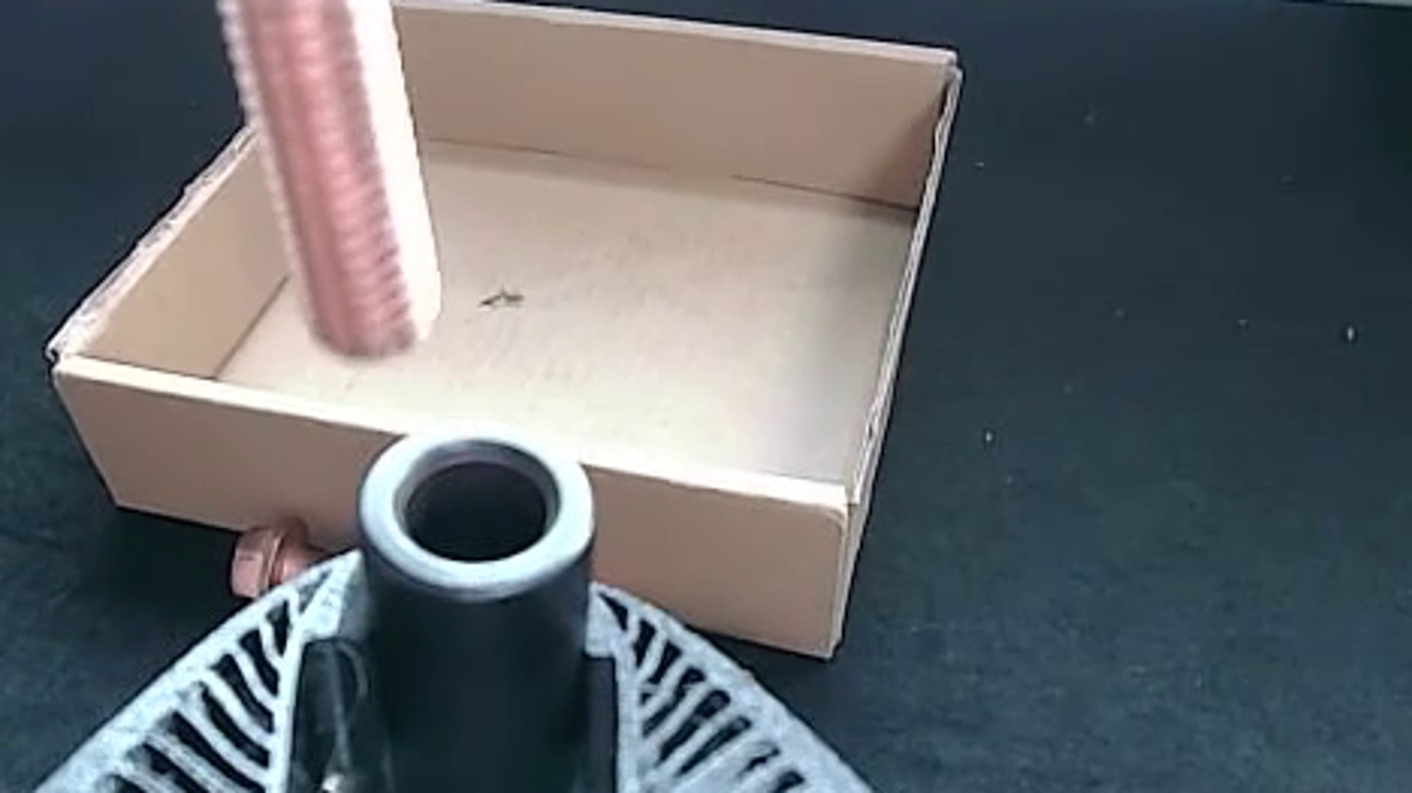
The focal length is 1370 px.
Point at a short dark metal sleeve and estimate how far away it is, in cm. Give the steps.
Location: (475, 523)
Opposite edges: (366, 636), (583, 636)
Apparent size = 583 - 366 = 217 px
Physical size: about 1.9 cm
Depth = focal length * physical size / apparent size = 1370 * 1.9 / 217 = 12.0 cm
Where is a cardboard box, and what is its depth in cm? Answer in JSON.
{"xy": [683, 212], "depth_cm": 35.3}
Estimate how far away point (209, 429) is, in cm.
25.8
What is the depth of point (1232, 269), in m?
0.330
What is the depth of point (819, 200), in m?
0.352
